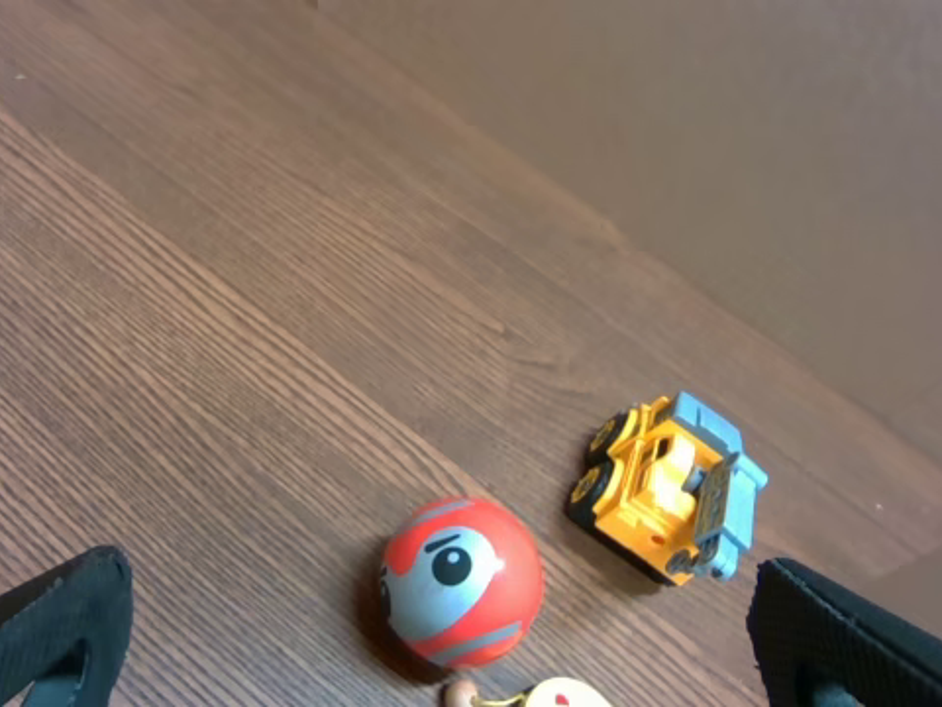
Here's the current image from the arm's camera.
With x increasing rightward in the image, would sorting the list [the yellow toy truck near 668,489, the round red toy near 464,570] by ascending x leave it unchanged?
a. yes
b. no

b

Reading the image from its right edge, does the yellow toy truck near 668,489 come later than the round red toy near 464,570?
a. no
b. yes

a

